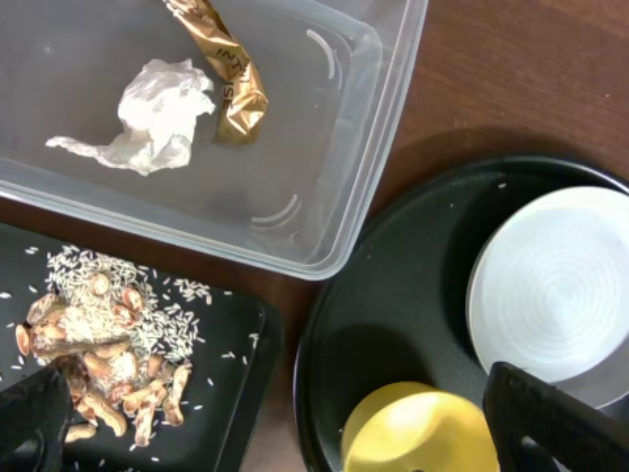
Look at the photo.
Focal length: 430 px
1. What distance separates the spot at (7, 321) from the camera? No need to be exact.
Close to 29cm.
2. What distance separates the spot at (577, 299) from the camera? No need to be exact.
Close to 38cm.
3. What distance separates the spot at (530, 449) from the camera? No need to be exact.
Close to 9cm.
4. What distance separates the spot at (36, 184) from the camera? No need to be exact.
Close to 28cm.
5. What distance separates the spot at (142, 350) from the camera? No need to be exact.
Close to 31cm.
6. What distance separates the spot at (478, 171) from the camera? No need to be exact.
Close to 35cm.
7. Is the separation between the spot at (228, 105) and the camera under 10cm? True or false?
False.
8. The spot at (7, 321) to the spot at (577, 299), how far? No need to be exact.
Just about 46cm.
